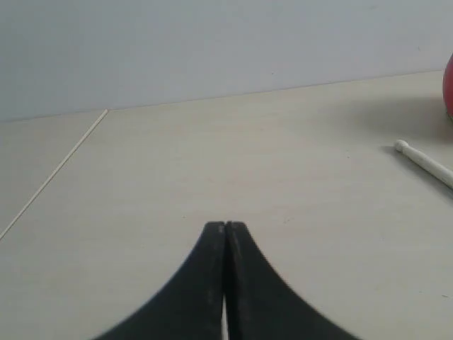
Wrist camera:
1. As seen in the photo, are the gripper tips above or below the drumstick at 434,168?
Below.
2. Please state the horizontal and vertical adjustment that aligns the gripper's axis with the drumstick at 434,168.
Right 24.0 centimetres; down 8.5 centimetres.
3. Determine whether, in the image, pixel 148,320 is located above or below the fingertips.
Below.
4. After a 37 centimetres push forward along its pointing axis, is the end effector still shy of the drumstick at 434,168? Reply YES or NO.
NO.
